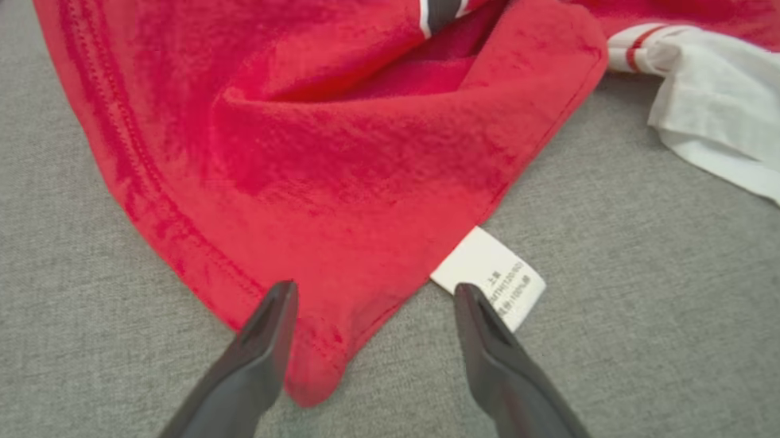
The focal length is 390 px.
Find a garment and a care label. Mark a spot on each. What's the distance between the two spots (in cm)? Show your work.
Garment: pixel (316, 129), depth ≈ 13.7 cm
Care label: pixel (482, 263), depth ≈ 13.2 cm
Offset across the image ≈ 7.4 cm
Depth offset = 13.7 - 13.2 = 0.5 cm
Straight-line distance = sqrt(offset across the image^2 + depth offset^2) = sqrt(7.4^2 + 0.5^2) = 7.4 cm
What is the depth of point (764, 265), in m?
0.140
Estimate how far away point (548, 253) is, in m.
0.139
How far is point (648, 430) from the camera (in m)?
0.117
